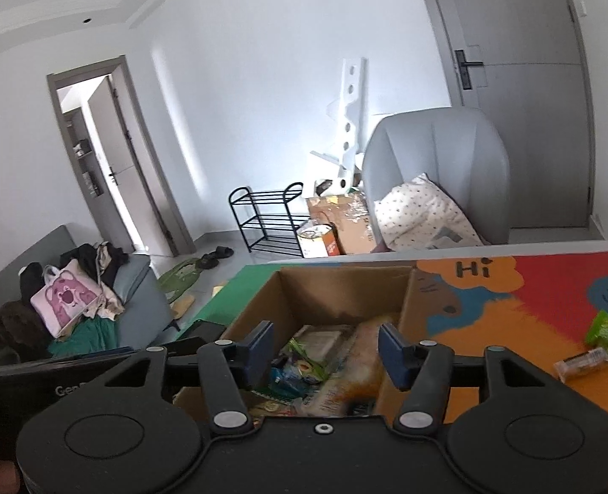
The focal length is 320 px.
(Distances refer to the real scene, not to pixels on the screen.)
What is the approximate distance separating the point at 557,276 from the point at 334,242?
1555mm

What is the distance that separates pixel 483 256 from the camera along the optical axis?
0.425 meters

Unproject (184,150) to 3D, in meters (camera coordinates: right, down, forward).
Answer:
(-1.074, -0.854, 2.600)

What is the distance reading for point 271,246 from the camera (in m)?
2.461

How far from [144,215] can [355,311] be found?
3.159m

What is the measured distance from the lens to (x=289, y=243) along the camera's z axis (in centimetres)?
237.6

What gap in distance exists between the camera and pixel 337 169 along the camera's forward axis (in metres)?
1.846

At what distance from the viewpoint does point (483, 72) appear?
1323 mm

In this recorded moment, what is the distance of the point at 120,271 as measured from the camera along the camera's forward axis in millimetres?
1532

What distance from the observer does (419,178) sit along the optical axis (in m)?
0.910

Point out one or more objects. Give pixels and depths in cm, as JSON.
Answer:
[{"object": "box", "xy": [340, 287], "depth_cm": 32.7}]

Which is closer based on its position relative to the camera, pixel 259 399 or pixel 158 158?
pixel 259 399

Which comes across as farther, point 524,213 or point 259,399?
point 524,213

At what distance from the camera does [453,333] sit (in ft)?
1.052

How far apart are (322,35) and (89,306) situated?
2024 mm

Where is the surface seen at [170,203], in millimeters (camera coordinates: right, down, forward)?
(-1240, -403, 2738)

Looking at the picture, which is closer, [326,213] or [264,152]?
[326,213]

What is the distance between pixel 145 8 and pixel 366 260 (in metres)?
2.880
